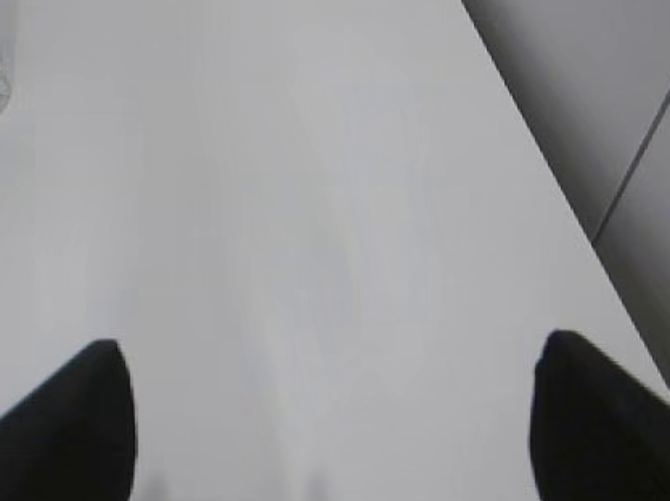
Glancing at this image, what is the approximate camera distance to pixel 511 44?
22.48 inches

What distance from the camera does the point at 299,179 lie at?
0.451 m

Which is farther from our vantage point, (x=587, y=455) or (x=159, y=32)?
(x=159, y=32)

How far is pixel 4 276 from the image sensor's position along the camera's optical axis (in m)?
0.404

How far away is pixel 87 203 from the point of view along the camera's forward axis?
433mm

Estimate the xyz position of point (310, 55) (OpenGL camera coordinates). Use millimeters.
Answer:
(-16, 128, -513)

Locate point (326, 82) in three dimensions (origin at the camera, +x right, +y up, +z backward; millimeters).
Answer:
(-5, 107, -498)

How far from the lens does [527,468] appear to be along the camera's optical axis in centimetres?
35.6

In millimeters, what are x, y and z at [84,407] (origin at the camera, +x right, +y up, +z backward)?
(-31, -19, -100)

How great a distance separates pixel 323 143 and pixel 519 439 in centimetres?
20.4

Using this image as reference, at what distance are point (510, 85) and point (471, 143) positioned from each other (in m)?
0.135

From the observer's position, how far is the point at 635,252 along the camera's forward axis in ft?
1.523

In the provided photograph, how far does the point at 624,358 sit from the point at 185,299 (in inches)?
8.71

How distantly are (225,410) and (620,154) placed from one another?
0.272m

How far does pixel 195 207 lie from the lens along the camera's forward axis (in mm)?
435

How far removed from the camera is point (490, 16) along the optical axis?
23.46 inches

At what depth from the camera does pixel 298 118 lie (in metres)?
0.479

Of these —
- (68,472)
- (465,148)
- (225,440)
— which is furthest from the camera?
(465,148)

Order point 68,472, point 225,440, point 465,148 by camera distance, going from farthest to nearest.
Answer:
point 465,148
point 225,440
point 68,472

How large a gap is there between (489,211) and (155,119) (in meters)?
0.205

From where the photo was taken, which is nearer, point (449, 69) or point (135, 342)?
point (135, 342)

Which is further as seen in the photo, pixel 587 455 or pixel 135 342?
pixel 135 342

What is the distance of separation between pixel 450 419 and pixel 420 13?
0.985 ft
